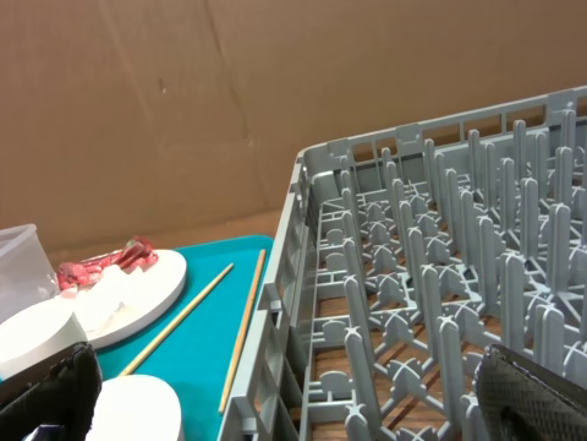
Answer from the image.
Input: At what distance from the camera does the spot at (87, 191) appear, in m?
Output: 0.681
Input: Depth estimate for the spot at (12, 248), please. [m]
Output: 0.501
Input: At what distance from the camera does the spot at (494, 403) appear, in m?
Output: 0.089
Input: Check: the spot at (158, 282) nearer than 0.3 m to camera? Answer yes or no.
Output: No
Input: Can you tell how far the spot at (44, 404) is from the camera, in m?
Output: 0.074
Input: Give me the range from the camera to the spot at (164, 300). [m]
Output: 0.454
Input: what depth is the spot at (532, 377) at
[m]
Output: 0.076
